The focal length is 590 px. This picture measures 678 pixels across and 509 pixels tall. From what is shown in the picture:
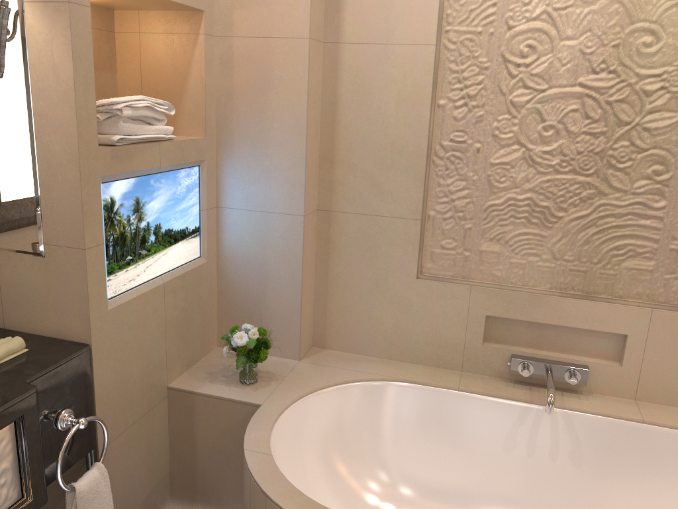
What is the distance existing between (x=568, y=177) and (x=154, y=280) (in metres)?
1.50

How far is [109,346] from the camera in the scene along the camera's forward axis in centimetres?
179

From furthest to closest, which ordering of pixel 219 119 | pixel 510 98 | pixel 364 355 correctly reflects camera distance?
pixel 364 355 → pixel 219 119 → pixel 510 98

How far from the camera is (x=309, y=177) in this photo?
2.24 meters

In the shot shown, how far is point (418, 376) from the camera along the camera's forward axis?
2.30 metres

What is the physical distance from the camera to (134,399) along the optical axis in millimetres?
1947

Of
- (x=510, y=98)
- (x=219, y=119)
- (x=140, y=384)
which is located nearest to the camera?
(x=140, y=384)

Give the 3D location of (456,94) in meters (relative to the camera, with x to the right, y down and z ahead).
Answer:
(0.43, -0.59, 2.15)

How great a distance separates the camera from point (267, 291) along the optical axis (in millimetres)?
2363

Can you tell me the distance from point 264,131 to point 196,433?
3.74 ft

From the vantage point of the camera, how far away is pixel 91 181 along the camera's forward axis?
1624 mm

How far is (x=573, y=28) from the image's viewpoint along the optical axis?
1994 mm

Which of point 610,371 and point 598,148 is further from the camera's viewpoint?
point 610,371

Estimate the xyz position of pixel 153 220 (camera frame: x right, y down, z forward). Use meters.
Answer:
(-0.62, -0.11, 1.96)

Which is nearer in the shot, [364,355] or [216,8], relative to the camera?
[216,8]

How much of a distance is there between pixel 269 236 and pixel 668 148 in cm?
145

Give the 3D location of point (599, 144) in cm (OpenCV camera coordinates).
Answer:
(91, -39, 205)

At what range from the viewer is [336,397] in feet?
7.27

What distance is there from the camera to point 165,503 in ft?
7.30

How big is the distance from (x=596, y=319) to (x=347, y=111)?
121cm

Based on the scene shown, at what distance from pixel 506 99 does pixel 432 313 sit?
0.85 m

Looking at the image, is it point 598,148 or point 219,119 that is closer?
point 598,148

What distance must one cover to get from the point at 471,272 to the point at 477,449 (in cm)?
66
